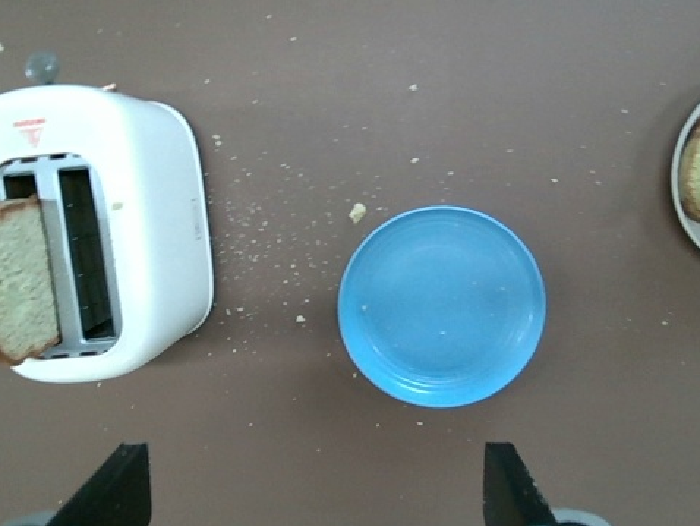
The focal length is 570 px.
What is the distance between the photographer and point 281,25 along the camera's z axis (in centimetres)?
53.6

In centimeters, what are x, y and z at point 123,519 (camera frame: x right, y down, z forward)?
(-5.4, 6.1, 13.7)

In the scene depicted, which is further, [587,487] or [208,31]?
[587,487]

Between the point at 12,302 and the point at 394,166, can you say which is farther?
the point at 394,166

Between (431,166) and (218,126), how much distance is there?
0.21 metres

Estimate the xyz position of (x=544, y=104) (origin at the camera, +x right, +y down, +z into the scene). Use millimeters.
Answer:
(186, -152, 536)

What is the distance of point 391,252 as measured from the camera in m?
0.55

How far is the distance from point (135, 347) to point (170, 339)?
52 millimetres

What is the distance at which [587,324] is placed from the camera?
566 mm

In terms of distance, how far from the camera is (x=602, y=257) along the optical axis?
0.56 metres

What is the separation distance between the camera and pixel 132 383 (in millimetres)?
599

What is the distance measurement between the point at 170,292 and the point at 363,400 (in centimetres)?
23.9

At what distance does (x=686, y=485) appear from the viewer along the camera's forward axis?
0.59 metres

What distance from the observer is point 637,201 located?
54.5 centimetres

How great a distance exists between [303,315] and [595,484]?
1.143ft

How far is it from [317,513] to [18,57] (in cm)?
55.6

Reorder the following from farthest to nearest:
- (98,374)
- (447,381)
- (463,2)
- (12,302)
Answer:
(447,381) → (463,2) → (98,374) → (12,302)

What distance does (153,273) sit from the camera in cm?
42.6

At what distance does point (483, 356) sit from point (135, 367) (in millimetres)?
324

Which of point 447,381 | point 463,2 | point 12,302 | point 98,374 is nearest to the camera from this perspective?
point 12,302

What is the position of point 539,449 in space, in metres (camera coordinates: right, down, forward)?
(0.195, 0.191, 0.588)

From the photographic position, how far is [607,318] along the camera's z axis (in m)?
0.56

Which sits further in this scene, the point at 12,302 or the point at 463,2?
the point at 463,2
